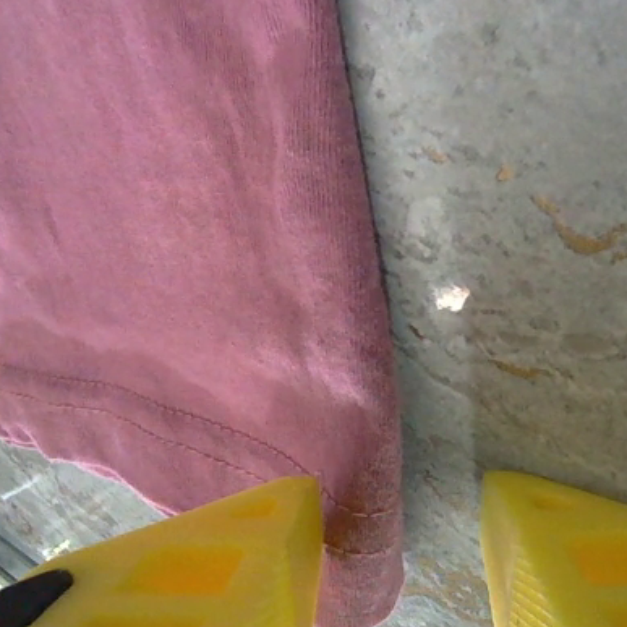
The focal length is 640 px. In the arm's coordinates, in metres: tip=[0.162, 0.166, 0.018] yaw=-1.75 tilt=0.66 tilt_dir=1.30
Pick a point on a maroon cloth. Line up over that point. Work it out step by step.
Maroon cloth: at (125, 238)
Going straight down, the gripper lands at: (431, 475)
Error right in the picture ≈ -0.068 m
Error up in the picture ≈ 0.027 m
Picture right, in the arm's axes = (cos(yaw), sin(yaw)) = (cos(-1.75), sin(-1.75)) = (-0.178, -0.984)
Picture up, in the arm's axes = (-sin(yaw), cos(yaw)) = (0.984, -0.178)
Move = error right × picture right + error up × picture up = -0.068 × (-0.178, -0.984) + 0.027 × (0.984, -0.178) = (0.039, 0.062) m
New position = tip + move = (0.162, 0.166) + (0.039, 0.062) = (0.201, 0.228) m
Distance to move = √(0.039² + 0.062²) = 0.073 m
Lined up before moving (within 0.02 m)? 0.073 ≥ 0.02, so no
